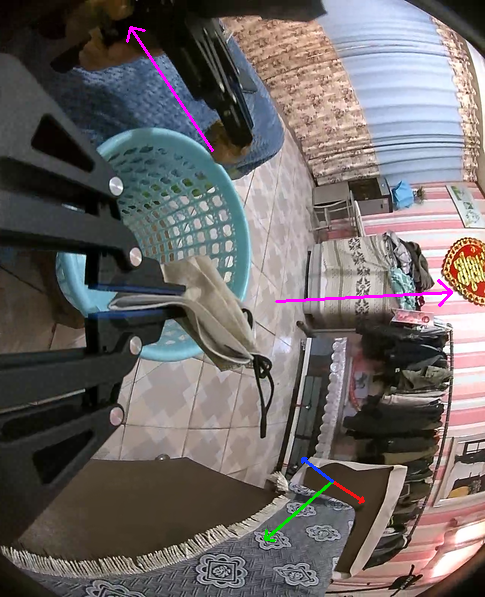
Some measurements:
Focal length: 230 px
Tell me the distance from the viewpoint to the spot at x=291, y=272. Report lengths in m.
about 1.8 metres
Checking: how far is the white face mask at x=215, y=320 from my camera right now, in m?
about 0.1 metres
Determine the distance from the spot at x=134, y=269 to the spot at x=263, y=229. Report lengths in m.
about 1.5 metres
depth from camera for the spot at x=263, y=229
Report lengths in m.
about 1.5 metres
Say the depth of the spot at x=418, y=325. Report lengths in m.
about 1.3 metres
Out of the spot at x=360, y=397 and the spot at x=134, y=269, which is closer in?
the spot at x=134, y=269
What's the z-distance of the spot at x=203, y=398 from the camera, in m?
about 0.9 metres
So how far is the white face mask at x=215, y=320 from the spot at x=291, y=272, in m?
about 1.8 metres
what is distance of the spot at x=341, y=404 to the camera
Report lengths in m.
about 1.6 metres
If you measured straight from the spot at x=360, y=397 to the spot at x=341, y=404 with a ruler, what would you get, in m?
about 0.3 metres
